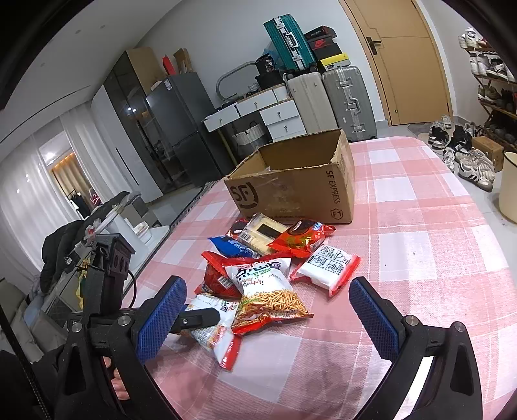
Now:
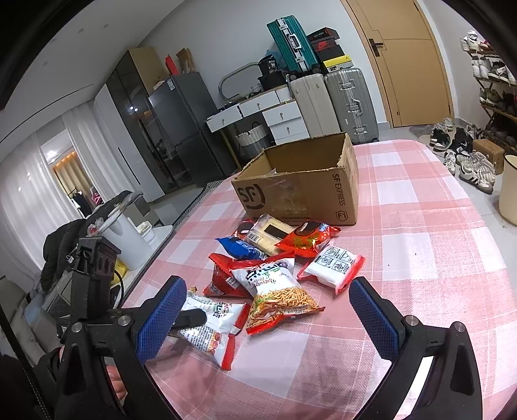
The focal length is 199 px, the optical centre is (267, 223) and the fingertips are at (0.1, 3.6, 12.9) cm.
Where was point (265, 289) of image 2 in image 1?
[252, 291]
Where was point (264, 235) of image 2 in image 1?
[257, 234]
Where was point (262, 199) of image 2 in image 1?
[255, 198]
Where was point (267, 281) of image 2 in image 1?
[255, 282]
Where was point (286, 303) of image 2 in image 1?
[273, 306]
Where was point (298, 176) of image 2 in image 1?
[291, 174]
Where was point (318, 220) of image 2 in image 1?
[312, 219]
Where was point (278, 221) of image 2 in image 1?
[272, 220]
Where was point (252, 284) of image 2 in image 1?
[240, 284]
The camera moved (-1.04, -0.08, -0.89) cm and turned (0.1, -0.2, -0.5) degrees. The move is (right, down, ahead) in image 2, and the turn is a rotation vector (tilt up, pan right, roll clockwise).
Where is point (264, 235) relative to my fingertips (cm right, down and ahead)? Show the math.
Match in image 1: (257, 234)
Lens distortion: small
Corrected for the turn = (257, 234) rotated by (-0.1, 0.2, 0.5) degrees = (258, 234)
Shift in x = 258 - 264 = -6 px, too small to triangulate
Estimated depth ~ 32.8 cm
Right of the camera = (x - centre x) * depth / focal length = (264 - 267) * 32.8 / 199 = -0.5 cm
Down from the camera = (y - centre y) * depth / focal length = (235 - 223) * 32.8 / 199 = 2.0 cm
From the fingertips = (right, down, depth) - fingertips = (-0.5, 2.0, 32.8) - (0.1, 3.6, 12.9) = (-0.6, -1.6, 19.9) cm
Between the fingers? no
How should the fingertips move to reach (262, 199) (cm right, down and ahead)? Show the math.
Match in image 1: (255, 198)
Lens distortion: small
Corrected for the turn = (255, 198) rotated by (-0.1, 0.2, 0.5) degrees = (256, 198)
Shift in x = 256 - 262 = -6 px, too small to triangulate
Estimated depth ~ 35.9 cm
Right of the camera = (x - centre x) * depth / focal length = (262 - 267) * 35.9 / 199 = -0.9 cm
Down from the camera = (y - centre y) * depth / focal length = (199 - 223) * 35.9 / 199 = -4.3 cm
From the fingertips = (right, down, depth) - fingertips = (-0.9, -4.3, 35.9) - (0.1, 3.6, 12.9) = (-1.0, -7.9, 23.0) cm
Between the fingers? no
